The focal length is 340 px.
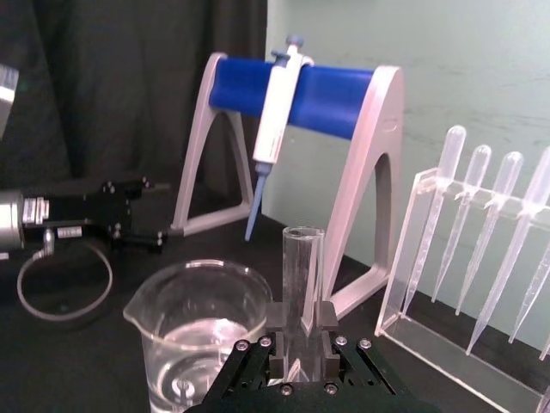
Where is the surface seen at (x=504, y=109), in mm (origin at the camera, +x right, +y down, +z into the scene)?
(402, -170, 587)

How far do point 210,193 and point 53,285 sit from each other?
0.38m

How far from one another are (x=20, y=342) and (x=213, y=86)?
0.39 m

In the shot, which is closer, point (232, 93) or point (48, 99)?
point (232, 93)

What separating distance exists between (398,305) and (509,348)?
0.13 metres

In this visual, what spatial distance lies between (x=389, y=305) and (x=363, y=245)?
52.0 centimetres

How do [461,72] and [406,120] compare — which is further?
[406,120]

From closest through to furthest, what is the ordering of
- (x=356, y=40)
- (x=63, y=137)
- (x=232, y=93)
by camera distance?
(x=232, y=93) < (x=63, y=137) < (x=356, y=40)

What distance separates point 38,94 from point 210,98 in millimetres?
375

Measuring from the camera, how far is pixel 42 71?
621 millimetres

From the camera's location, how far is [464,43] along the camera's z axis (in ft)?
1.98

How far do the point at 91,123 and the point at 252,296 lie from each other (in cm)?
63.8

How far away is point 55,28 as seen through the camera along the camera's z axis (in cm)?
61.8

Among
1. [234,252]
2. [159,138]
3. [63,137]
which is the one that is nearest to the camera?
[234,252]

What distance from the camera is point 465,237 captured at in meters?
0.69

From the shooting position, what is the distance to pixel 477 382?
32.6 cm

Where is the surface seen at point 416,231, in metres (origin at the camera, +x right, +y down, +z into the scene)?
(0.138, 0.023, 0.328)

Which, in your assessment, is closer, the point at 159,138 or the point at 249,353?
the point at 249,353

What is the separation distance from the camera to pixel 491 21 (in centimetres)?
56.8

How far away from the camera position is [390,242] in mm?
432

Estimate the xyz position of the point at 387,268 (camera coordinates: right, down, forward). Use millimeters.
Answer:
(152, 82, 455)

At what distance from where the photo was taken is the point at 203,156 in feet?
3.05

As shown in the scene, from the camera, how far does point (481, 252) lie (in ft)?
0.97
